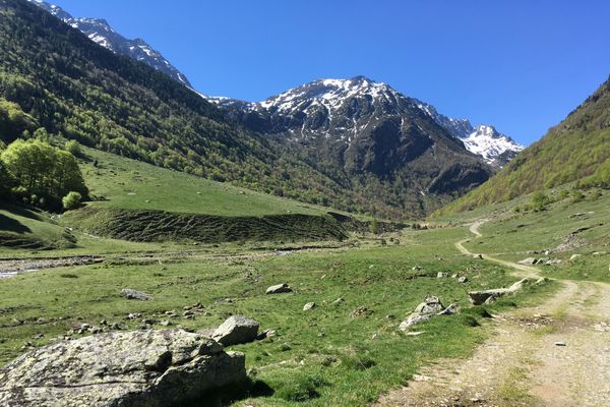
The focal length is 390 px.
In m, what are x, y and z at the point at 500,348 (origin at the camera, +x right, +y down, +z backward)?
(9.46, 7.01, -18.91)

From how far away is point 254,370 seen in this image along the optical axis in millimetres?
16969

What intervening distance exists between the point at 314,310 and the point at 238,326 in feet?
42.6

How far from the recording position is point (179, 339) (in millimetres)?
14023

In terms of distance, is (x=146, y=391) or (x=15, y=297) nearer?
(x=146, y=391)

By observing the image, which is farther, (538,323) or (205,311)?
(205,311)

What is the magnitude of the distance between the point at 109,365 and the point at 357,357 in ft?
33.2

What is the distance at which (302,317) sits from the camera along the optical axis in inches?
1394

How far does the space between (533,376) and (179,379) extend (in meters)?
13.3

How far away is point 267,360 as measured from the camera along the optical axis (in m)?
21.7

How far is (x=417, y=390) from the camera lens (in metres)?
14.2

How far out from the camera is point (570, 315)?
2520cm

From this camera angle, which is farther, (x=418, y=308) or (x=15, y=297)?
(x=15, y=297)

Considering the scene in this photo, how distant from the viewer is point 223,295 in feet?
160

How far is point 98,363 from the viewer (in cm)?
1234

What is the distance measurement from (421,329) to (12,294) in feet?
143

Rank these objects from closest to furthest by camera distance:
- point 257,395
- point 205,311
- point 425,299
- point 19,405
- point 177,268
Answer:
point 19,405
point 257,395
point 425,299
point 205,311
point 177,268

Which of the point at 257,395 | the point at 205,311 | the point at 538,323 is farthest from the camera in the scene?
the point at 205,311

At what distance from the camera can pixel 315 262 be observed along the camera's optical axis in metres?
77.1

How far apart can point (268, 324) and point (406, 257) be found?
51.2 meters

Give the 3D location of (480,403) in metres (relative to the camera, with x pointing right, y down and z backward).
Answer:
(5.89, 6.71, -13.13)

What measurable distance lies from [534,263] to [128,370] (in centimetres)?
6341

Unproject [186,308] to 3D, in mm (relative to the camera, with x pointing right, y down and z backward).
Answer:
(-12250, 10883, -40438)
